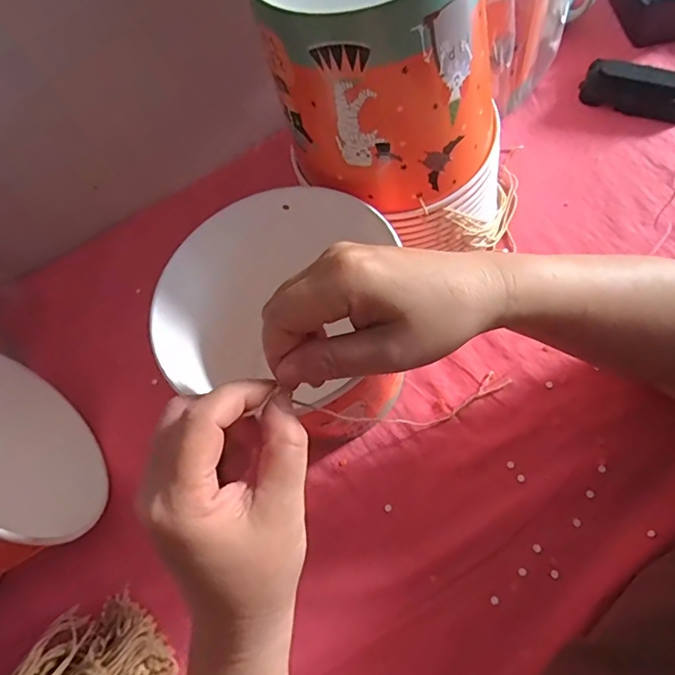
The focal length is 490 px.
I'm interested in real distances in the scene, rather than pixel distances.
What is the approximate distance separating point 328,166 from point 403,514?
0.840 feet

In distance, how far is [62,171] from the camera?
49.3 cm

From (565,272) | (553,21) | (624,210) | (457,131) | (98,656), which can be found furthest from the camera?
(553,21)

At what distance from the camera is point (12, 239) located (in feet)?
1.596

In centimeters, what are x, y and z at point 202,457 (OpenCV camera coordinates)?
(-5.4, 4.9, 20.5)

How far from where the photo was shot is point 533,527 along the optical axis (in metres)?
0.335

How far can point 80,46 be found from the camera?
0.468 m

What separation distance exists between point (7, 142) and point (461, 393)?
46.1cm

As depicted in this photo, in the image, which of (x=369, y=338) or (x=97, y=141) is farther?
(x=97, y=141)

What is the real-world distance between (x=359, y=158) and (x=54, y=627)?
0.387 m

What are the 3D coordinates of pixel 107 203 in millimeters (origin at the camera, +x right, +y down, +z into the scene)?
(-228, -134, 514)

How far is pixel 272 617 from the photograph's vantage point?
219 millimetres

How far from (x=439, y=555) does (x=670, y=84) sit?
483mm

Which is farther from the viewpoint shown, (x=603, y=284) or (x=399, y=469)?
(x=399, y=469)

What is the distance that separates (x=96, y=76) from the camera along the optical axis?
1.563ft

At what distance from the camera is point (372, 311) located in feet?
0.697

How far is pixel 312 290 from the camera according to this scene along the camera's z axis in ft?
0.700

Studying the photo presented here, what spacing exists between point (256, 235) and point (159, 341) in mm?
98

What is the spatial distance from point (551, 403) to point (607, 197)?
8.31 inches

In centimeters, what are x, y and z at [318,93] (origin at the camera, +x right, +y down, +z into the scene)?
(-1.0, -13.9, 28.1)

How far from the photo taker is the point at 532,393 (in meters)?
0.375

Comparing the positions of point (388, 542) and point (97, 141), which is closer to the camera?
point (388, 542)

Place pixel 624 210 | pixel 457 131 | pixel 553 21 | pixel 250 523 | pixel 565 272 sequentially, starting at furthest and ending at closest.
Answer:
pixel 553 21 → pixel 624 210 → pixel 457 131 → pixel 565 272 → pixel 250 523
